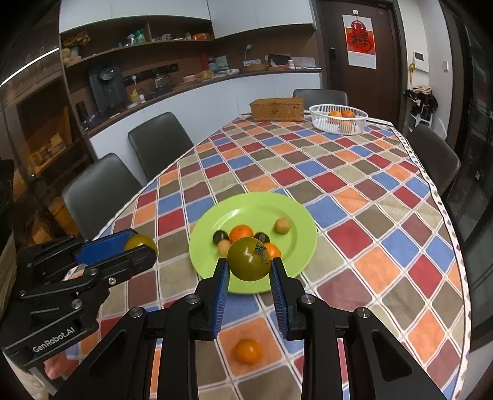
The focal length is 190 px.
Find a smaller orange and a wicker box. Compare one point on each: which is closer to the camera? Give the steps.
Smaller orange: at (240, 231), depth ≈ 30.7 cm
Wicker box: at (288, 109), depth ≈ 77.9 cm
Comparison: 30.7 < 77.9
Closer to the camera: smaller orange
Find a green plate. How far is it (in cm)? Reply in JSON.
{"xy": [257, 210], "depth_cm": 38.0}
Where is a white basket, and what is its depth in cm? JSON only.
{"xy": [339, 125], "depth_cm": 60.5}
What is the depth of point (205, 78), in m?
1.64
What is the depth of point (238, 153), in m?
0.61
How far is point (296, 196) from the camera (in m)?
0.40
